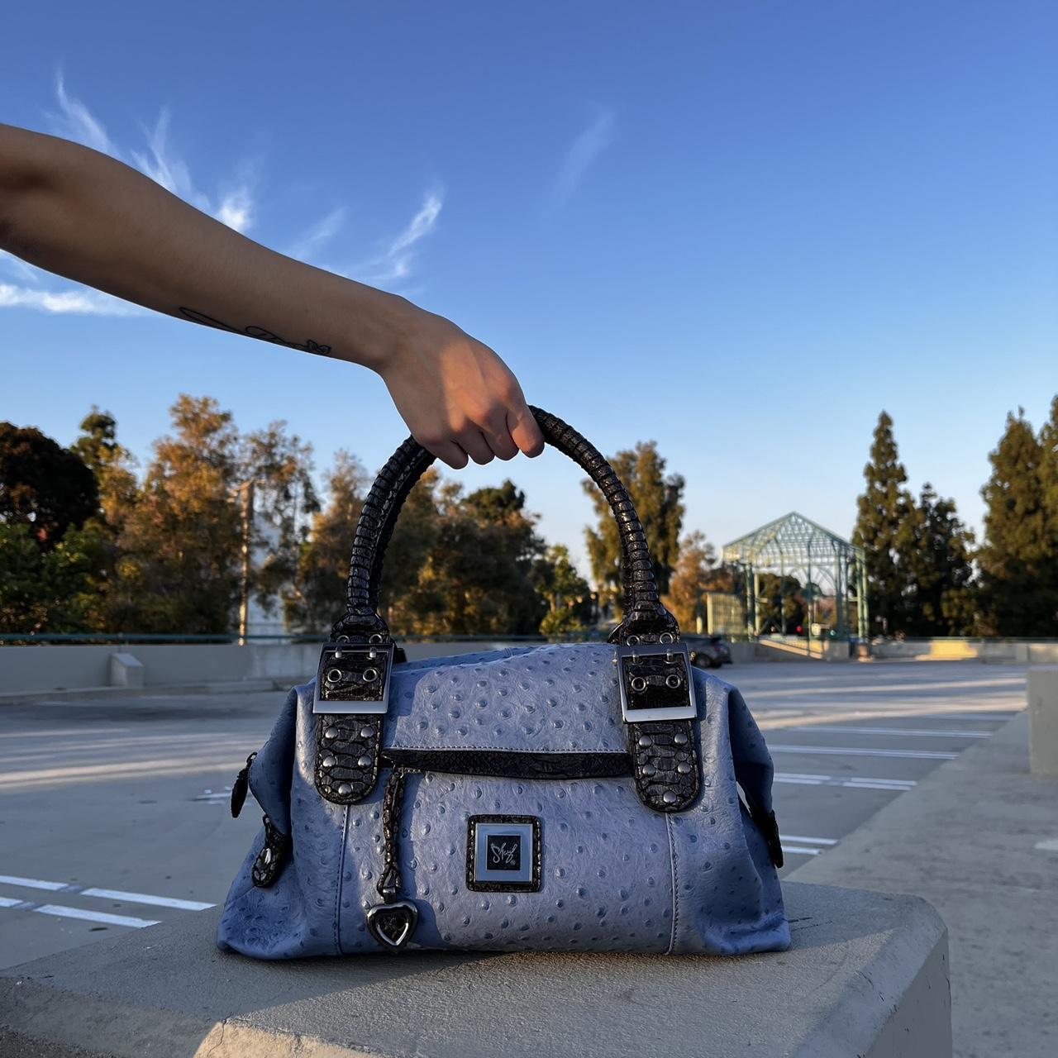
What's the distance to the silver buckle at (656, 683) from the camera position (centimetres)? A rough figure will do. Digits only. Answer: 101
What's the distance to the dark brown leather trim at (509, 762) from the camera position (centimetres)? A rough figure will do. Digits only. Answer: 100
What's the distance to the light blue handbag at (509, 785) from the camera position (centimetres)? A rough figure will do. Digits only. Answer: 99
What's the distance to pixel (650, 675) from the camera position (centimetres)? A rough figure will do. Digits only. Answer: 102
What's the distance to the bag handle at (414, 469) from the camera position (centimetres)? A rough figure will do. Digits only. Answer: 109
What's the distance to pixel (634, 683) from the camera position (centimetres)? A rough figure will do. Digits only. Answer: 102
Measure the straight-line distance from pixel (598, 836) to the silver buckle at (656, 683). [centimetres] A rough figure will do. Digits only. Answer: 11
